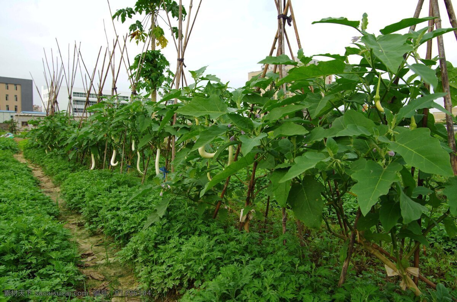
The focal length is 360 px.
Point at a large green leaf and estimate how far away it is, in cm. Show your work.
Position in the image: (314, 70)
Edges: (278, 81), (345, 64)
Size in pixels = sqrt((345 - 278)**2 + (81 - 64)**2) = 69 px
Physical size ~ 26.2 cm
Distance from the camera = focal length * physical size / size in pixels = 360 * 26.2 / 69 = 136.7 cm
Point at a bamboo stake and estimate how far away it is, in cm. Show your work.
Position in the image: (349, 251)
Edges: (340, 287), (359, 207)
Size in pixels = sqrt((359 - 340)**2 + (287 - 207)**2) = 82 px
Physical size ~ 36.3 cm
Distance from the camera = focal length * physical size / size in pixels = 360 * 36.3 / 82 = 159.4 cm
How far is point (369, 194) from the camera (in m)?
1.10
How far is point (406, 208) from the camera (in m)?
1.15
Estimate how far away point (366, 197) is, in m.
1.09
